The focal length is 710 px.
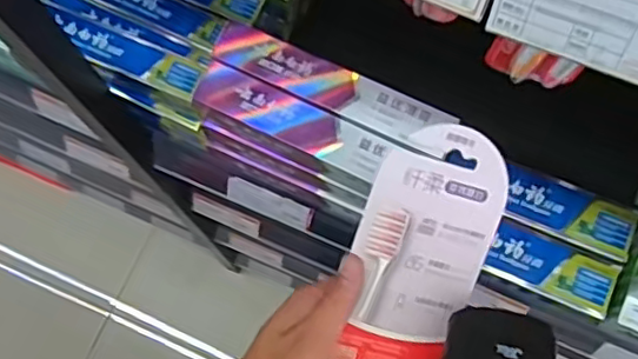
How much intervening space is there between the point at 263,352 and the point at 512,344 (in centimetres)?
14.1

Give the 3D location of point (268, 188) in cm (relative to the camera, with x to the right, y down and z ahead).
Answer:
(-4.9, 1.0, 71.1)

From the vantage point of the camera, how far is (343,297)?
15.92 inches

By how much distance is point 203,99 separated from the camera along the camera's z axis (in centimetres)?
60.3

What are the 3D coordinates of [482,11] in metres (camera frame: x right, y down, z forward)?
(0.063, -0.064, 0.275)

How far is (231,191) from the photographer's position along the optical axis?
2.445 feet

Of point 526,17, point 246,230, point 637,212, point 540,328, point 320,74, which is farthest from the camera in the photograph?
point 246,230

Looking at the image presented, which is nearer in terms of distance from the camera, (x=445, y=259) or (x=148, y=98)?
(x=445, y=259)

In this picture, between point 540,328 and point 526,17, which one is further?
point 540,328

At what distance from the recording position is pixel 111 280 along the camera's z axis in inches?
81.44

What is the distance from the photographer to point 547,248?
657 mm

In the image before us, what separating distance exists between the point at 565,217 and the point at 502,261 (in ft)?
0.24

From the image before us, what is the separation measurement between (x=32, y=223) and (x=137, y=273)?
1.796 ft

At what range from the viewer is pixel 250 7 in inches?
27.20

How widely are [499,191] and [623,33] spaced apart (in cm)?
16.7

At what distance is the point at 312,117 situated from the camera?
1.951 feet

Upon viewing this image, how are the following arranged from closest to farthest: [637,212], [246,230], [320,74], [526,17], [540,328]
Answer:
[526,17]
[540,328]
[320,74]
[637,212]
[246,230]

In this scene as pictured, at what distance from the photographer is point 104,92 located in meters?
0.64

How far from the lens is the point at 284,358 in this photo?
0.40m

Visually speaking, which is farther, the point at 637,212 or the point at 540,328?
the point at 637,212

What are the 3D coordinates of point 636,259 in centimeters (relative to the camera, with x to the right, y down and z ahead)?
(30.0, 7.6, 65.4)

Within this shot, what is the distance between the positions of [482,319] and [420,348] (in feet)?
0.18

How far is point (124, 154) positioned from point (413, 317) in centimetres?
43.0
